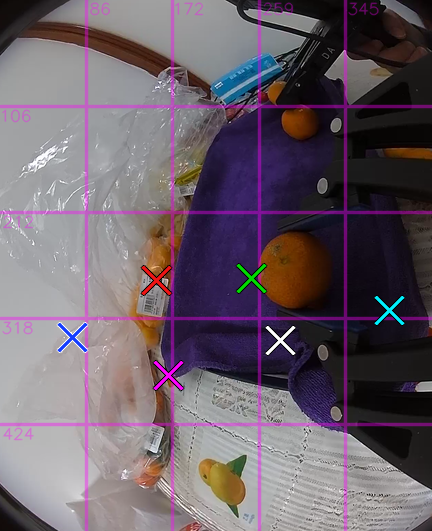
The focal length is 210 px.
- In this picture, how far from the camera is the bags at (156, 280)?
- approximately 278 millimeters
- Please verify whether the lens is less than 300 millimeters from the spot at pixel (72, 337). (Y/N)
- Y
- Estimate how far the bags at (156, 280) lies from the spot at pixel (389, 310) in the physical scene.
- approximately 263 millimeters
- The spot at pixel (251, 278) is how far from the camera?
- approximately 189 millimeters
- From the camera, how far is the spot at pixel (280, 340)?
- approximately 135 millimeters
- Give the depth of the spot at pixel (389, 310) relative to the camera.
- approximately 93 millimeters
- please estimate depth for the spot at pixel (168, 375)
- approximately 232 millimeters
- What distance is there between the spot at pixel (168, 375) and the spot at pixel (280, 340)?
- approximately 165 millimeters
